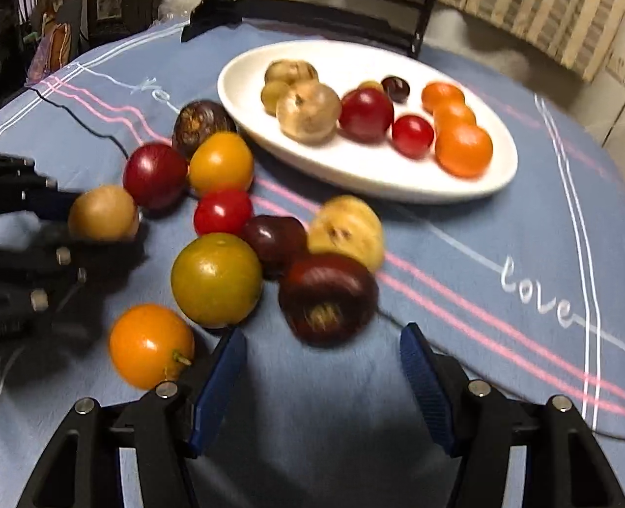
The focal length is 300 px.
the dark maroon fruit near [328, 298] camera depth:
11cm
dist the dark maroon fruit near [328, 298] to point [108, 64]:
43cm
point [108, 64] range from camera:
28cm
